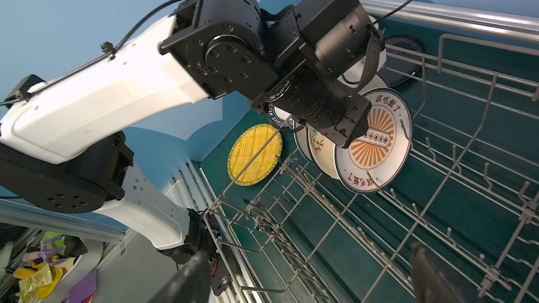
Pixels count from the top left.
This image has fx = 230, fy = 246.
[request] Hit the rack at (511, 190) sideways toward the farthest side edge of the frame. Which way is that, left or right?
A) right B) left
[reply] B
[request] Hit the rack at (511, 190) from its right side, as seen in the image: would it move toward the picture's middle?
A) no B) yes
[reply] B
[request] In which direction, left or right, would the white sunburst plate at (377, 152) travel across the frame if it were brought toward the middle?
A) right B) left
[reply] B
